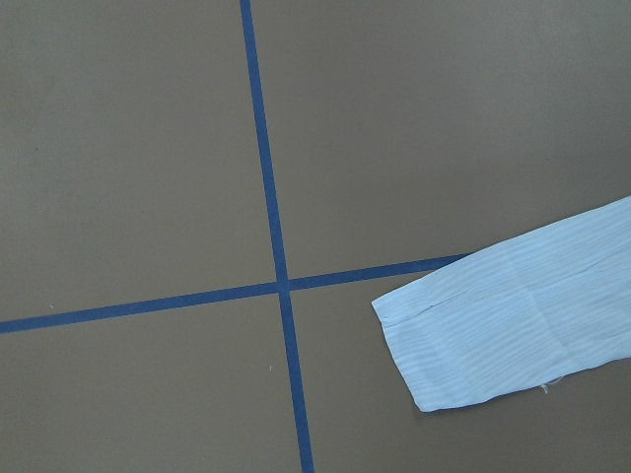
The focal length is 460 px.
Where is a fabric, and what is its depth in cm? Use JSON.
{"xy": [530, 310], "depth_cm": 39.2}
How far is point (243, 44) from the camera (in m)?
0.438
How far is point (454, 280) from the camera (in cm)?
39.7
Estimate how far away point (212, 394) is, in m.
0.382
